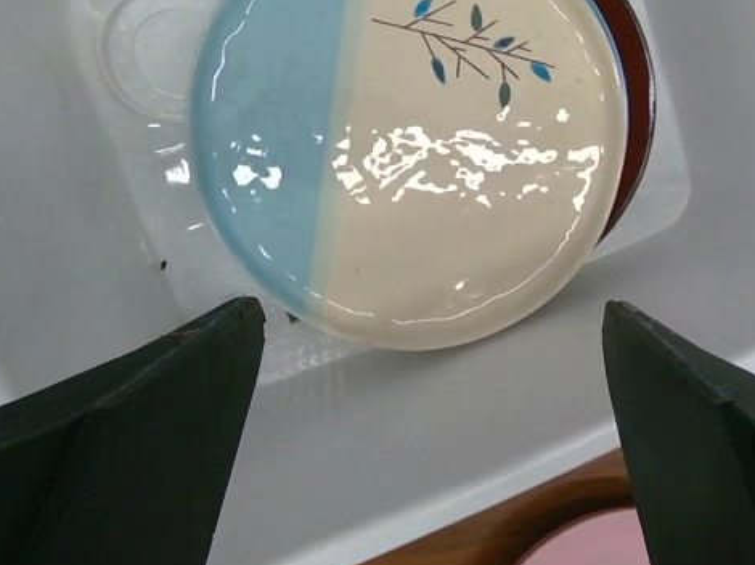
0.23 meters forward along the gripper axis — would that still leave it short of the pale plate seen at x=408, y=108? No.
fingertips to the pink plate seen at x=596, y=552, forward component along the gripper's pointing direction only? Approximately 0.023 meters.
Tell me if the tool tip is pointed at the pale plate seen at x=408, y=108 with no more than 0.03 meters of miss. No.
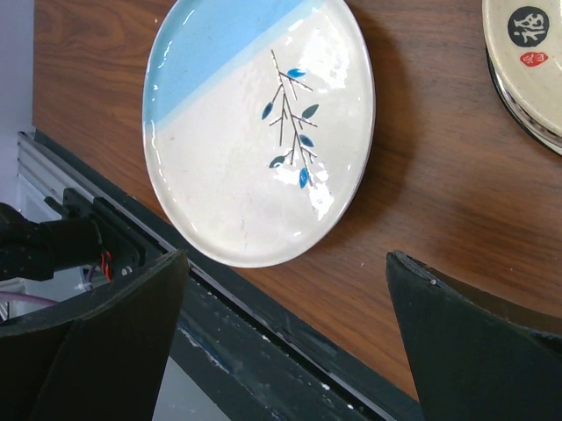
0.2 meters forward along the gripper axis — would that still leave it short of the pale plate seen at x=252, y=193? No.
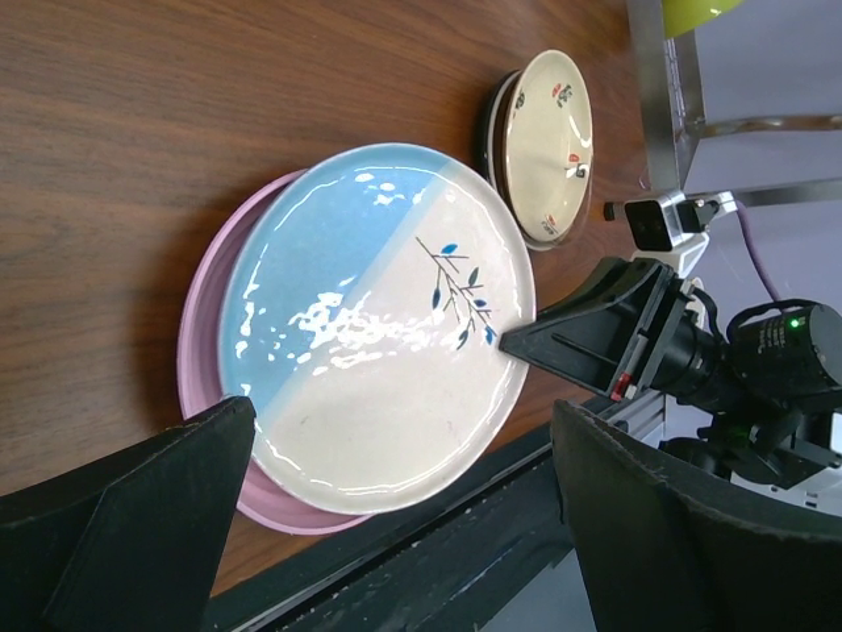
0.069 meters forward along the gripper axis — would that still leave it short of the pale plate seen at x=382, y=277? Yes.
